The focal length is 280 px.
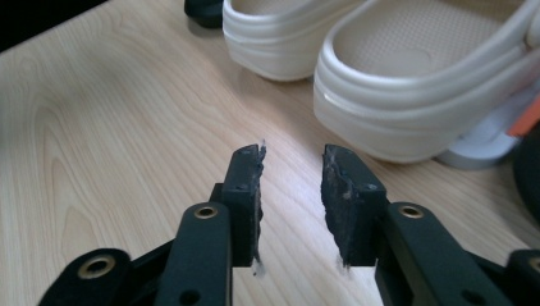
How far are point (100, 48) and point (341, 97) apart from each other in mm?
320

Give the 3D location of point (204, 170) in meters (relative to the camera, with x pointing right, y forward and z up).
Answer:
(-0.047, 0.197, -0.013)

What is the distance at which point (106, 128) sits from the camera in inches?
9.56

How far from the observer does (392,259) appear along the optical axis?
2.77 inches

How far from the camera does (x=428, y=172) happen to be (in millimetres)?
166

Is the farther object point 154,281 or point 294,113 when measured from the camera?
point 294,113

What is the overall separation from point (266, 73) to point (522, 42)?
0.471 ft

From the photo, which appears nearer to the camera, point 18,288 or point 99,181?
point 18,288

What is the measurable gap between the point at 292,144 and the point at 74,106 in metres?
0.224

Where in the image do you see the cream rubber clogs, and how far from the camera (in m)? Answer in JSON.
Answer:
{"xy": [408, 96], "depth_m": 0.122}

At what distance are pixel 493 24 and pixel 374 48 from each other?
0.193 feet

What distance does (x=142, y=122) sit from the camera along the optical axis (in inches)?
9.40

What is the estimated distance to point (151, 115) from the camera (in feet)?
0.793

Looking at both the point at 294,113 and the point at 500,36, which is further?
the point at 294,113

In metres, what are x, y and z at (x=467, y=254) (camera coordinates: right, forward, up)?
(0.045, 0.062, -0.023)

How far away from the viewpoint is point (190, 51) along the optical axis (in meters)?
0.289

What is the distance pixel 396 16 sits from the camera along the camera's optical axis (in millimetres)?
170

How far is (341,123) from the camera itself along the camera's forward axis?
148 mm
